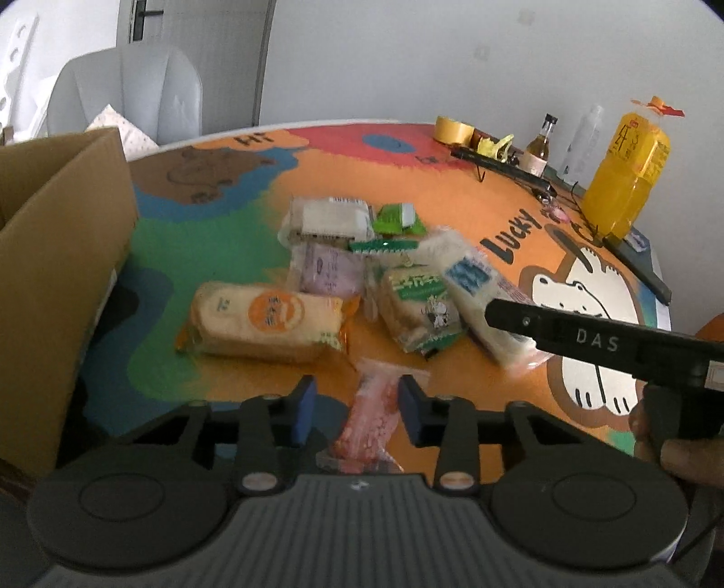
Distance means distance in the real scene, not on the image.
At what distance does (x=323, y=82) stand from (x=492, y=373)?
159.1cm

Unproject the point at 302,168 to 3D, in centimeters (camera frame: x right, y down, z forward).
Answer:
(-6.7, -16.2, 38.1)

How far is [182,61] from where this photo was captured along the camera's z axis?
0.681m

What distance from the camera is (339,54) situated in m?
1.198

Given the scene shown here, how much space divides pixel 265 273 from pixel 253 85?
2.012 metres

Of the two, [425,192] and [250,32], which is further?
[250,32]

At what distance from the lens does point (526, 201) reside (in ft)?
1.581

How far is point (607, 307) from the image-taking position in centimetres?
31.4

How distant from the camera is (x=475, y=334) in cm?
23.2

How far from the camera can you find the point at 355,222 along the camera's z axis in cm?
25.8

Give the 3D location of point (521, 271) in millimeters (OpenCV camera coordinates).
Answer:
(167, -32, 317)

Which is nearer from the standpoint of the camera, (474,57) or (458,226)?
(458,226)

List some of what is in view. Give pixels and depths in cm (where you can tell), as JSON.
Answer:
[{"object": "black rack", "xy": [502, 164], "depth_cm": 55.6}, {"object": "cardboard box", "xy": [59, 271]}, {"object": "small pink packet", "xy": [369, 418], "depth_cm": 15.0}, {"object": "orange-label bread pack", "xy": [267, 322], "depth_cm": 17.4}, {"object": "small brown bottle", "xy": [538, 147], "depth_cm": 55.3}, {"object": "green-label pack", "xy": [418, 304], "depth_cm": 20.3}]

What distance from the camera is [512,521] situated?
4.5cm

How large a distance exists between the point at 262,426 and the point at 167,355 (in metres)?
0.125

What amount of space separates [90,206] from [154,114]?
90.7 centimetres

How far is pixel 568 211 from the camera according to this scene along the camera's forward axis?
0.519 m

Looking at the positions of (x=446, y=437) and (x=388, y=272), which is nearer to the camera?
(x=446, y=437)
